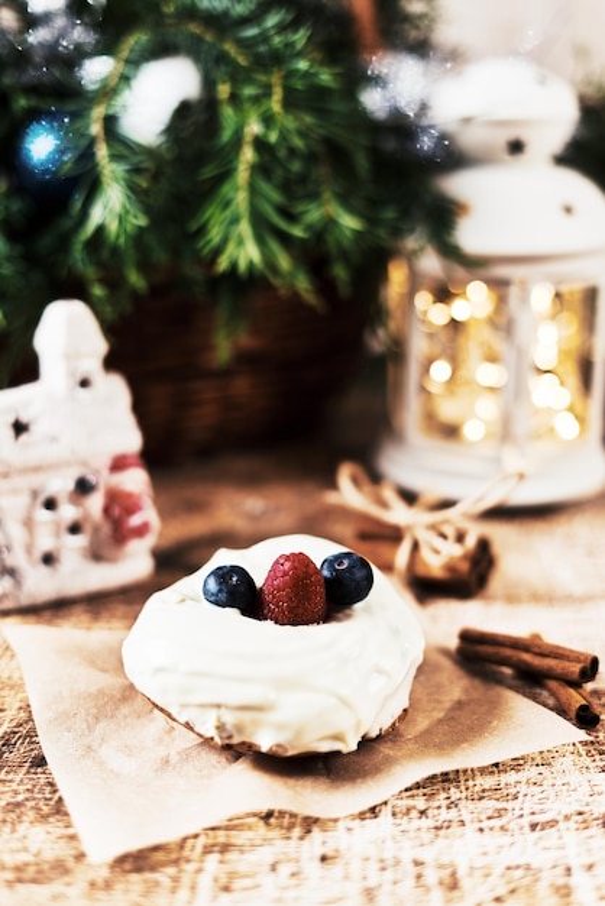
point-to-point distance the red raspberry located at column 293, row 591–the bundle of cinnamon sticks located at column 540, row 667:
9 cm
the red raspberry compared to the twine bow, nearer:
the red raspberry
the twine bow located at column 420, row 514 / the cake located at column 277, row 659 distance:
15 cm
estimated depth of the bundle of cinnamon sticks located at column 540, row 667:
53 cm
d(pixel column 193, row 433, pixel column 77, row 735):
24 cm
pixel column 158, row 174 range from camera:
60 cm
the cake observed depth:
48 cm
